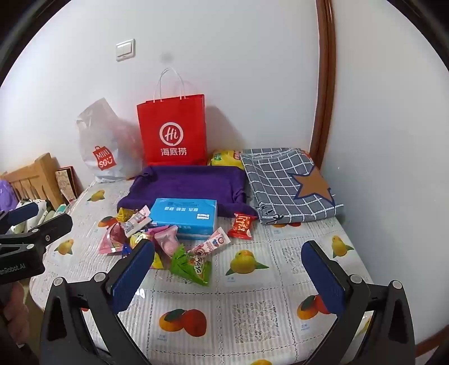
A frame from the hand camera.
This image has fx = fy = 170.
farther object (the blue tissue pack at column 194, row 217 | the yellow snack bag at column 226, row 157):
yellow snack bag
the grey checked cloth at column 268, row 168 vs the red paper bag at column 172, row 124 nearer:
red paper bag
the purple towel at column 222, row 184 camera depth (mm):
556
